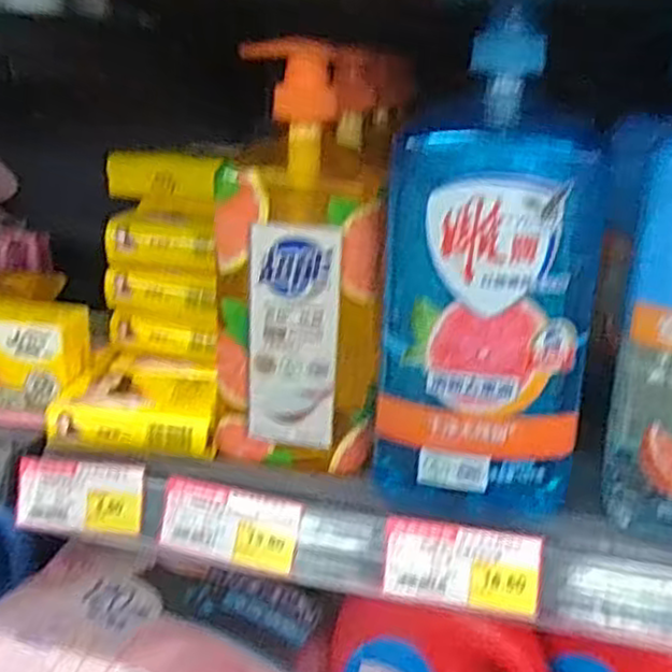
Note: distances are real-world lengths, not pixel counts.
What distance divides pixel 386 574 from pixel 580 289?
0.177 m

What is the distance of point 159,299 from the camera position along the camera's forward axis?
50.7cm

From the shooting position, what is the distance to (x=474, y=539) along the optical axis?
39.8cm

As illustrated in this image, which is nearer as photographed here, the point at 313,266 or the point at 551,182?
the point at 551,182

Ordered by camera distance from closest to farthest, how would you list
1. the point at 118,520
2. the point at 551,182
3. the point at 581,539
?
the point at 551,182 → the point at 581,539 → the point at 118,520

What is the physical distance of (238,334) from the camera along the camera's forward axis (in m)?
0.429

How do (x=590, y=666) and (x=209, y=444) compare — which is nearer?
(x=209, y=444)

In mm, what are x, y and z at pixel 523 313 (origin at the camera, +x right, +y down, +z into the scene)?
(90, -11, 361)

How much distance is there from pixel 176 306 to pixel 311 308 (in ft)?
0.422

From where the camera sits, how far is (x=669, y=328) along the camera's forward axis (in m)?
0.354

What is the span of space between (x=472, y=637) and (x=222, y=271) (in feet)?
1.031

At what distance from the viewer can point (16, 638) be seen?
1.939 ft

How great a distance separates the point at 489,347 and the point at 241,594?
1.206 feet

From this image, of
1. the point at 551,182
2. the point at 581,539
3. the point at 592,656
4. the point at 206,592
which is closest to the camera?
the point at 551,182

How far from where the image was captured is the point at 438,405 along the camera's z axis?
38.5 centimetres

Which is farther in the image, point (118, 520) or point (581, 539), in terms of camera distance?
point (118, 520)

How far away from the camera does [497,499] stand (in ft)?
1.343

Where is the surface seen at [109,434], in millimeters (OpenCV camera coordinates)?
(-132, 57, 453)

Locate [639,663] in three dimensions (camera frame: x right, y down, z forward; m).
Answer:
(0.211, 0.227, 0.538)

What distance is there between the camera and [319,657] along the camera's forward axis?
0.620 metres

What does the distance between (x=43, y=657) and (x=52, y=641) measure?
0.045ft

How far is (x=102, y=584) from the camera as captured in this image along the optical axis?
627 millimetres
